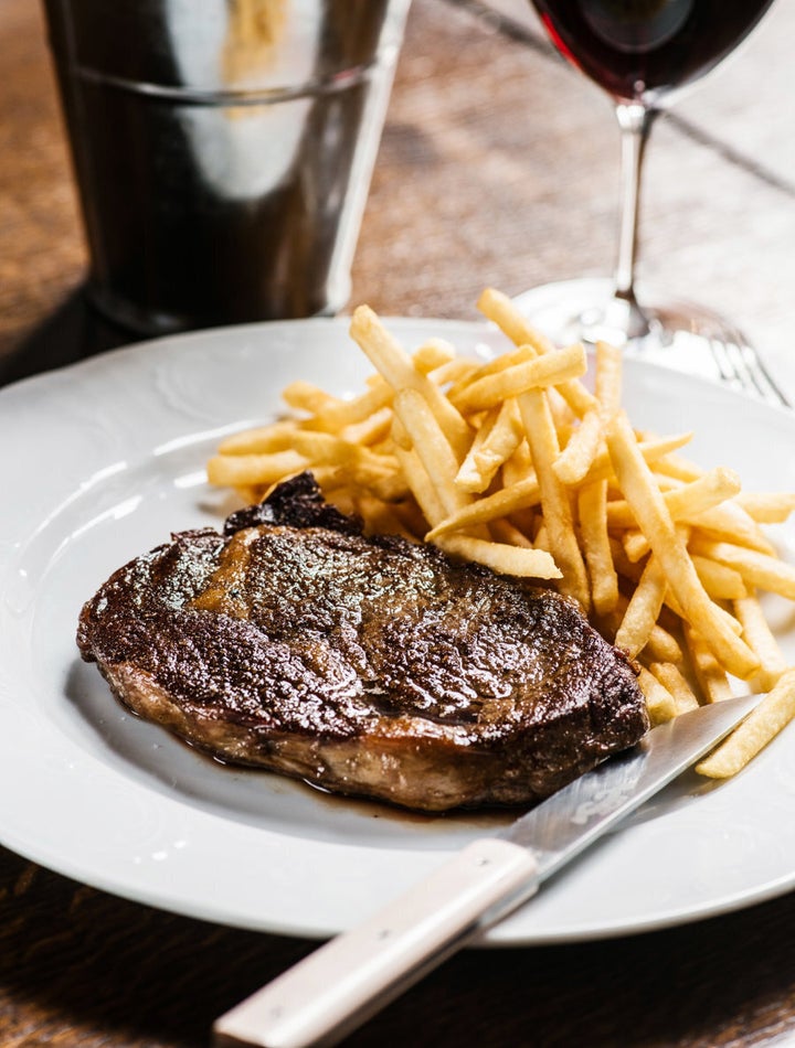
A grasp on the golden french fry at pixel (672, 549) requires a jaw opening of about 0.8 centimeters.
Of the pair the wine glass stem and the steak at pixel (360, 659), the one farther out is the wine glass stem.
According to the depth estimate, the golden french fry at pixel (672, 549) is 57.3 centimeters from the camera.
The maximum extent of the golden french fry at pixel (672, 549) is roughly 7.9 centimeters.
